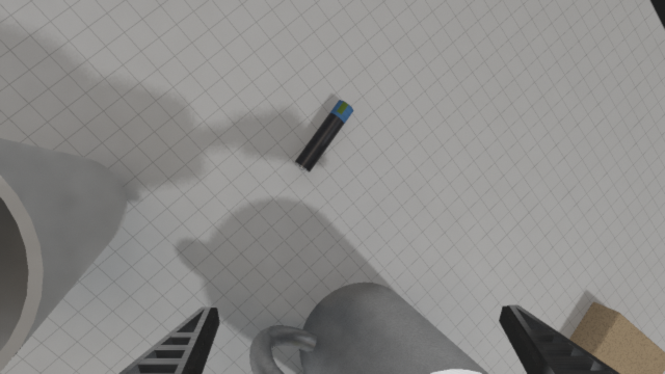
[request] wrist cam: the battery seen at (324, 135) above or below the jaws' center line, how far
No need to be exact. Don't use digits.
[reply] Up by forty millimetres.
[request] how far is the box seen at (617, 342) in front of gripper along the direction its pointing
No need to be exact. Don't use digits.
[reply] Eighty-two millimetres.
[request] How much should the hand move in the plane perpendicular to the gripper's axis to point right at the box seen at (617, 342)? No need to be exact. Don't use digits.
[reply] Right by one hundred ninety-one millimetres and down by one hundred eight millimetres.
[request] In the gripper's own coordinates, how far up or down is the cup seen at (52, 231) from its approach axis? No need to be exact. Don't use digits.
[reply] Up by fifty-two millimetres.
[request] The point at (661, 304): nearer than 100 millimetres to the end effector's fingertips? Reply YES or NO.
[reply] NO.
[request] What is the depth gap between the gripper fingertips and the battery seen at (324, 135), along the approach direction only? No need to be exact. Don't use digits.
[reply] Ninety-three millimetres.
